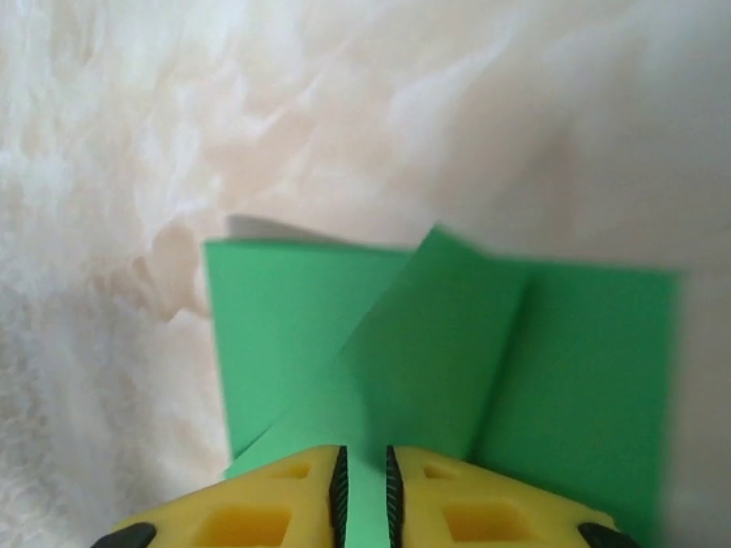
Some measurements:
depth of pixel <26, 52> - 7.7 inches
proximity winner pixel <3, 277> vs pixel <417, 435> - pixel <417, 435>
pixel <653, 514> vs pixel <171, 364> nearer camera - pixel <653, 514>
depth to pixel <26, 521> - 12.8 inches
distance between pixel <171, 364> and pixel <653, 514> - 5.1 inches
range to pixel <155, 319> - 6.1 inches
